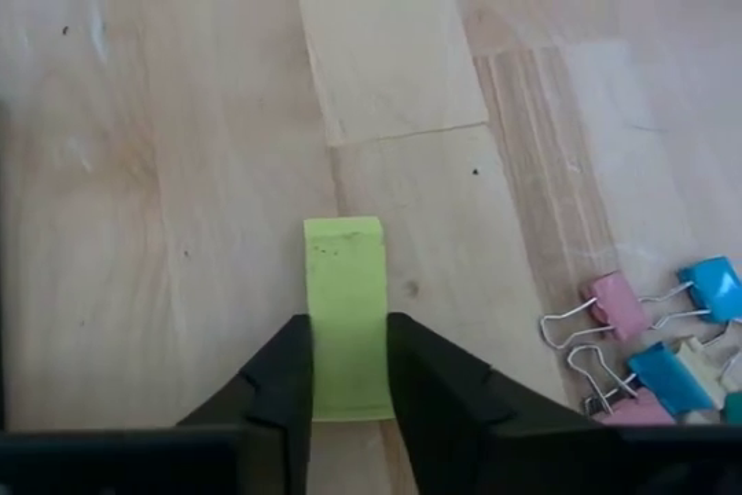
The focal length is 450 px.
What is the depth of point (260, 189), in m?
0.109
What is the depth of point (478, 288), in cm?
10.5
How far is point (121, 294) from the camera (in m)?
0.103
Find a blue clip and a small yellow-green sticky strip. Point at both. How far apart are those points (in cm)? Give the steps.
Blue clip: pixel (664, 376), depth ≈ 10.0 cm
Small yellow-green sticky strip: pixel (346, 279), depth ≈ 10.0 cm
Gap across the image ≈ 7.5 cm
Depth gap = 10.0 − 10.0 = 0.0 cm
Total distance = √(gap across the image² + depth gap²) = √(7.5² + 0.0²) = 7.5 cm
